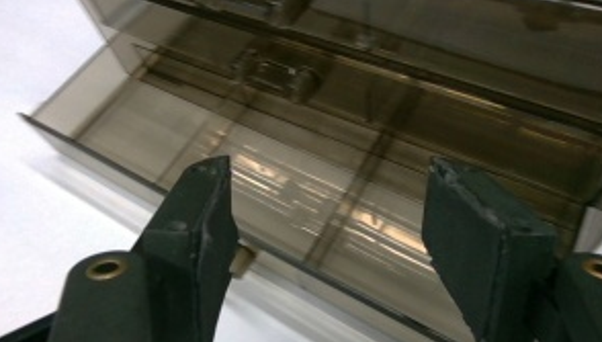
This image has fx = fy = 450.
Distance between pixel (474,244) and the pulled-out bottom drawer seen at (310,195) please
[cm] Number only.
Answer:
11.8
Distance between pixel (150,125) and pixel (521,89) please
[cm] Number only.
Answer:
17.5
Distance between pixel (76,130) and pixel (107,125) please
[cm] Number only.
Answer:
1.7
